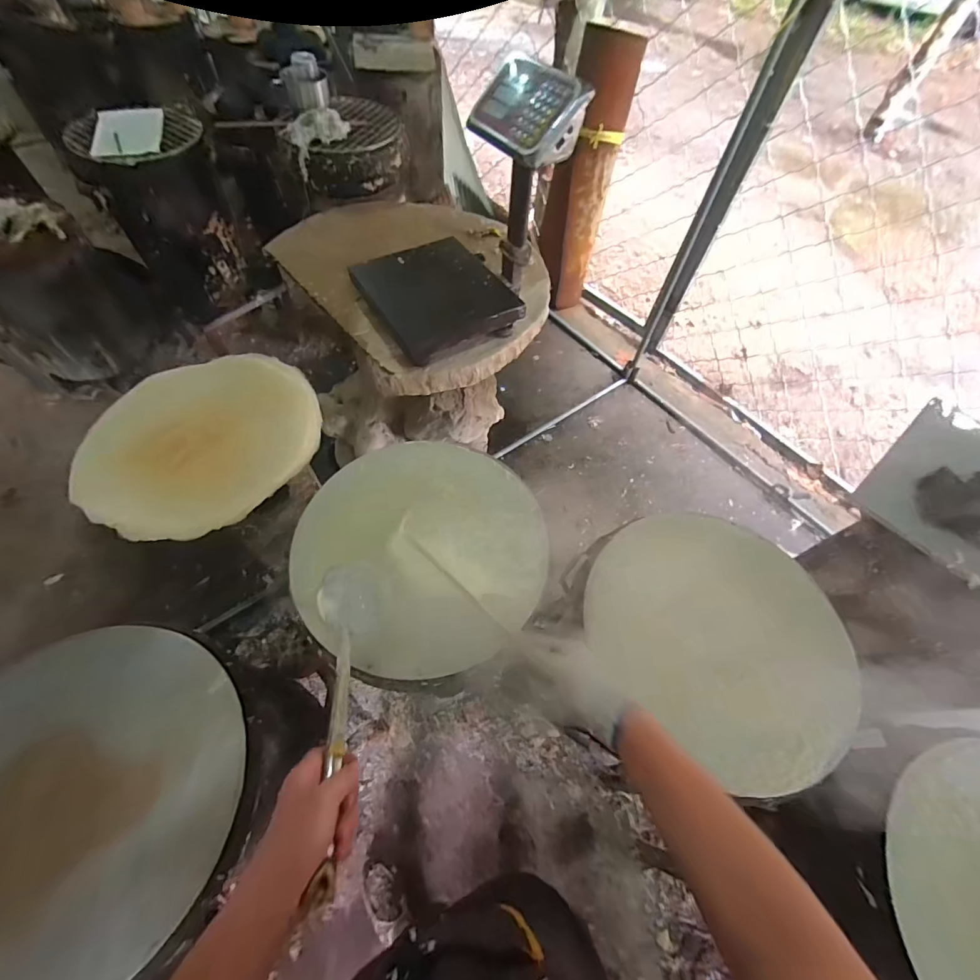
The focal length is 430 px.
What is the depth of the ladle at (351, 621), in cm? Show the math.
Edges: (351, 566), (331, 898)
Real size ≈ 35.2 cm
Apparent size = √((351 - 331)² + (898 - 566)²) = 333 px
Distance from the camera = focal length × real size / apparent size = 430 × 35.2 / 333 = 45.5 cm
